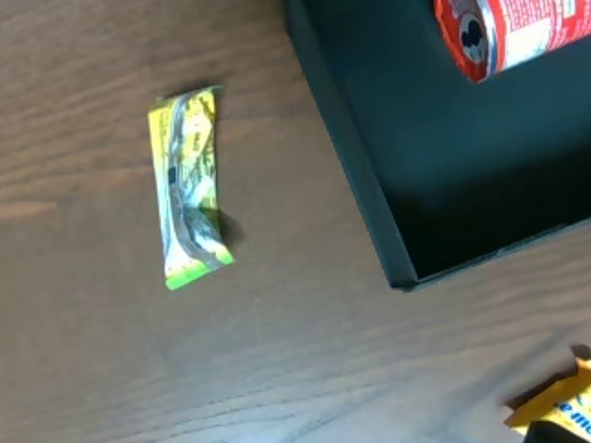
how far is pixel (244, 306) from pixel (568, 180) in real life
Reply in plain English.
About 21.1 cm.

Can you tell how far pixel (227, 370) is from the camera? Reply in plain English.
Roughly 37.4 cm from the viewpoint.

Given 30 cm, is pixel (57, 222) nearer the camera than that?
no

Depth estimate for pixel (6, 149), please. Reply in plain English.
Somewhere near 39.7 cm.

I'd like the distance from the camera to pixel (163, 368). Reply in plain English.
I'd say 37.6 cm.

What's the distance to pixel (244, 306) from the camera position? Reply in plain English.
37.8 cm from the camera.

Looking at this photo, what's the depth of pixel (251, 74)? Reply in plain English.
I'd estimate 39.3 cm.

